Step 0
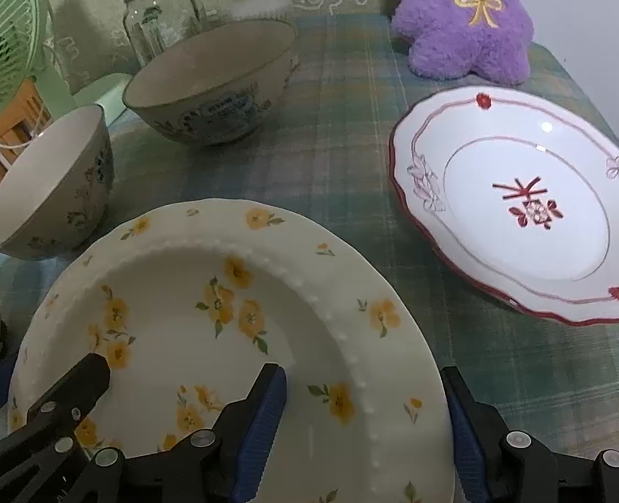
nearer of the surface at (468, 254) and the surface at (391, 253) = the surface at (468, 254)
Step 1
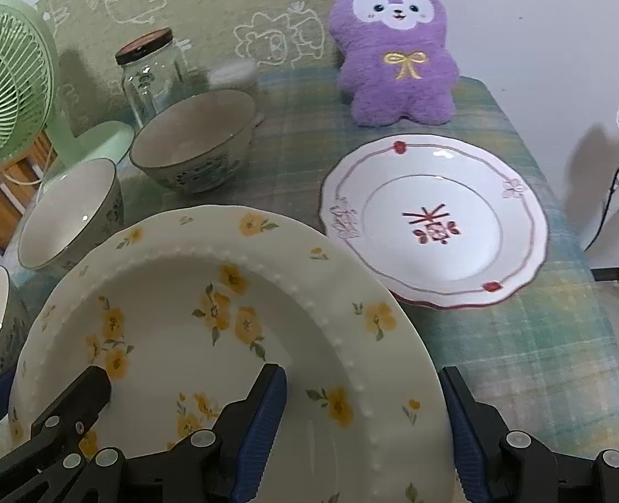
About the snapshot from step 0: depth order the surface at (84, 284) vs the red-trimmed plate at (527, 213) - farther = the red-trimmed plate at (527, 213)
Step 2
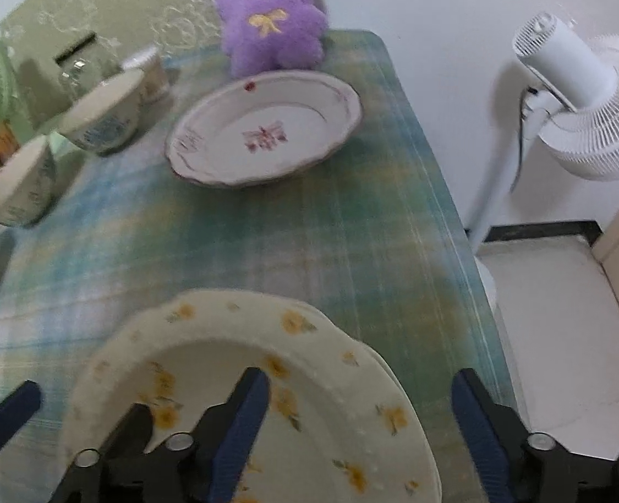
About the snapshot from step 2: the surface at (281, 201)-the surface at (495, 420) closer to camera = the surface at (495, 420)
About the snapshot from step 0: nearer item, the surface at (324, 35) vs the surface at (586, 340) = the surface at (586, 340)
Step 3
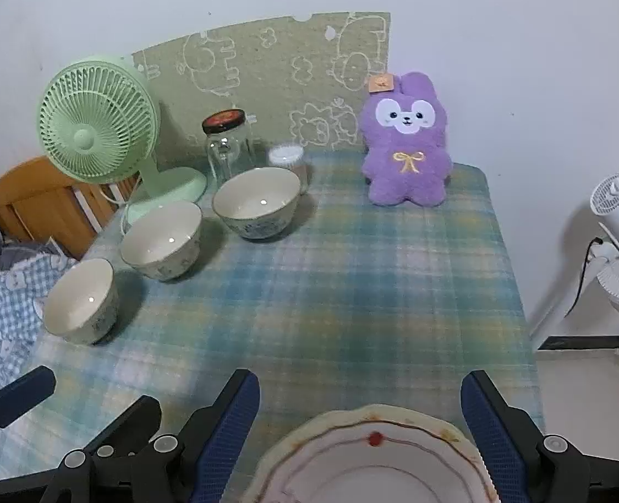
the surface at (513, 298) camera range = 35.6 cm
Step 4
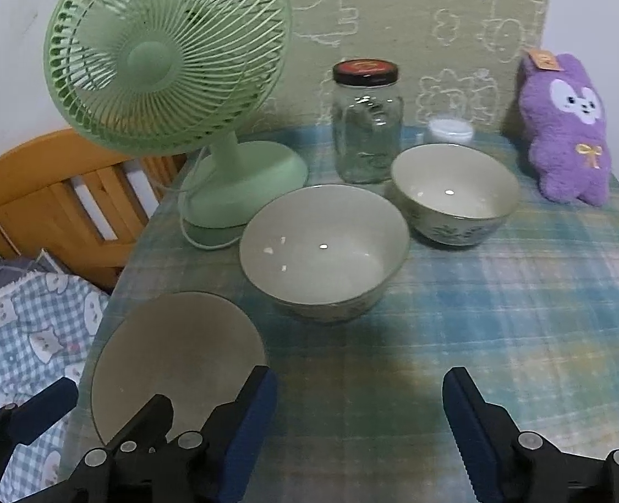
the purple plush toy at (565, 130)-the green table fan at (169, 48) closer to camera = the green table fan
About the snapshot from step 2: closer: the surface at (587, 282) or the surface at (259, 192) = the surface at (259, 192)
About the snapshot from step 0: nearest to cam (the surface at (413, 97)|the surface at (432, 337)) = the surface at (432, 337)
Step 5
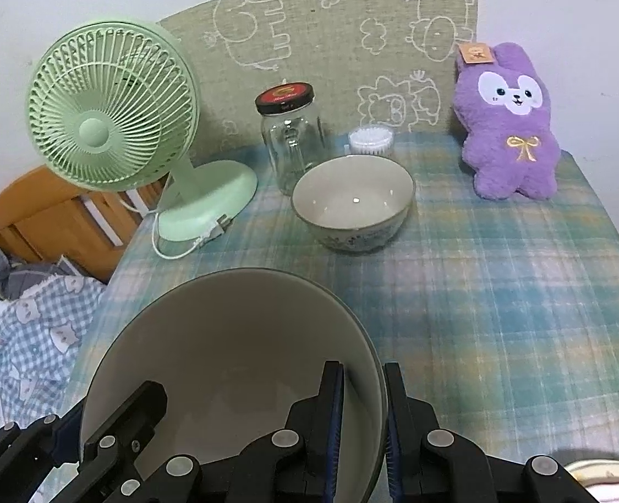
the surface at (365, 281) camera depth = 34.2 cm
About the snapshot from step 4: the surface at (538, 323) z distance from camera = 24.3 cm
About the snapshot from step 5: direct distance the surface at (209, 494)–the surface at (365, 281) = 29.4 cm
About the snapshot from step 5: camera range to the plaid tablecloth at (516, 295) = 28.8 cm
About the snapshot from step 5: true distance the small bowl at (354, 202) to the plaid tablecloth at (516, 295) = 20.3 cm
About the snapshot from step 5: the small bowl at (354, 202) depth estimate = 37.9 cm
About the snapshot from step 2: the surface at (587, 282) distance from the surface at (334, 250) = 114.8 cm
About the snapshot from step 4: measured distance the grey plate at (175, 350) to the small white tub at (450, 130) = 34.7 cm
